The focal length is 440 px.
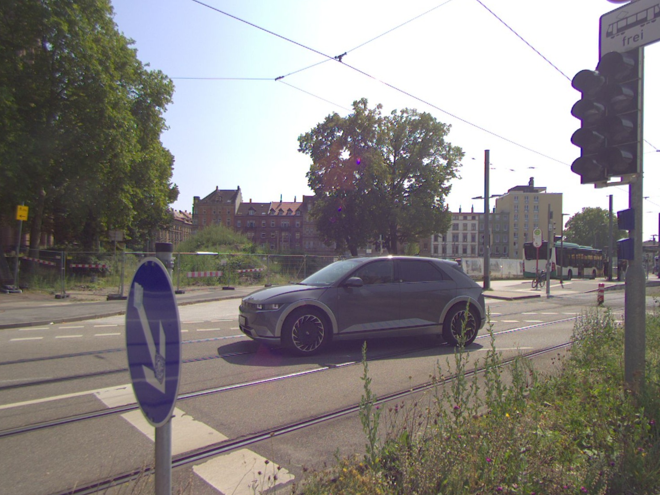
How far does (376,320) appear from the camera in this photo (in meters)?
7.34

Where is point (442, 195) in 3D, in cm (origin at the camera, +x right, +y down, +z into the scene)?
(1437, -645, 5688)

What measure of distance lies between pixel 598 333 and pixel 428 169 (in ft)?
187

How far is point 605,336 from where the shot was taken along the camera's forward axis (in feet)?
19.3

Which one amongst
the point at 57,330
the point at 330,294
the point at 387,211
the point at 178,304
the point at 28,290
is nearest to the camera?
the point at 330,294

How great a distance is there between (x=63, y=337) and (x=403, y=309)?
623cm

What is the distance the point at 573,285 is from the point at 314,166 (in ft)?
124

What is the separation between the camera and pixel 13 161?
22.5 meters

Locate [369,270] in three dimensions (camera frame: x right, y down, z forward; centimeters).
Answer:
(68, 38, 750)

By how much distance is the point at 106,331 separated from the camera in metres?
8.75

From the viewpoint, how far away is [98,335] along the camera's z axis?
8058mm

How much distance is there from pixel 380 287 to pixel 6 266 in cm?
2279

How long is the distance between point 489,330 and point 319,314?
350 centimetres

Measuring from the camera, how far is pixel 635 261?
135 ft

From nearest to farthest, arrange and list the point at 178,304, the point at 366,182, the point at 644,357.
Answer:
the point at 644,357
the point at 178,304
the point at 366,182

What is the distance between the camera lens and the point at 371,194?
165 ft

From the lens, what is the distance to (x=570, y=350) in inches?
220

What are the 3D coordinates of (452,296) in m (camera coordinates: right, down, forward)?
(2.21, 0.85, 7.98)

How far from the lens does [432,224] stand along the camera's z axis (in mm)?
53742

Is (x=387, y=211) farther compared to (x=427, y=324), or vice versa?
(x=387, y=211)

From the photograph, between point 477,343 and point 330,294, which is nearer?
point 330,294

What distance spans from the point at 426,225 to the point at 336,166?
1366 centimetres

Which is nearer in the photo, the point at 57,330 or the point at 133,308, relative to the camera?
the point at 57,330
